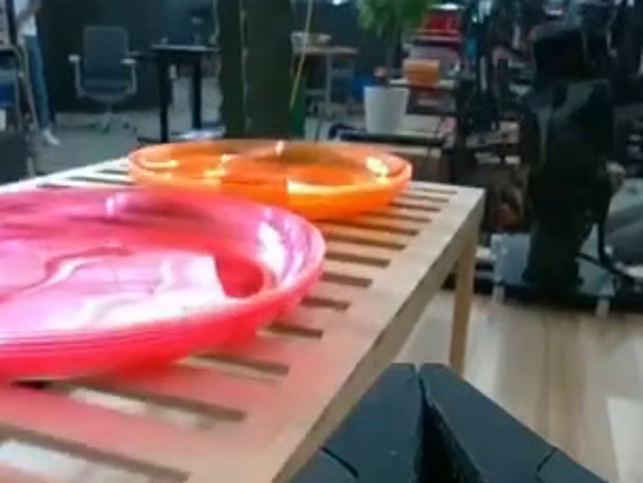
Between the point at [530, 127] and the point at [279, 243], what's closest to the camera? point at [279, 243]
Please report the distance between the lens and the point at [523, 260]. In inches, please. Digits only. 30.2
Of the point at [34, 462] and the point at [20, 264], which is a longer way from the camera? point at [20, 264]
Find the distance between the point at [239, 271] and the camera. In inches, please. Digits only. 10.0
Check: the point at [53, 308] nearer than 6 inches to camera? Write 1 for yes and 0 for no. 0
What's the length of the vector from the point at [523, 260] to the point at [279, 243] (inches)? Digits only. 22.3
